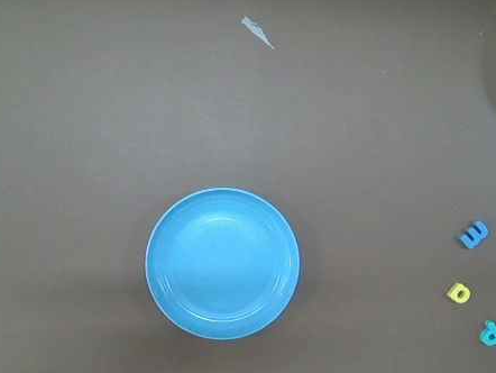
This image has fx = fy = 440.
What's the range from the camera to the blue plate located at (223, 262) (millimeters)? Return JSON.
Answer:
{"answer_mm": 579}
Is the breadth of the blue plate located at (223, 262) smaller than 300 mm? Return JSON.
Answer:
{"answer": true}
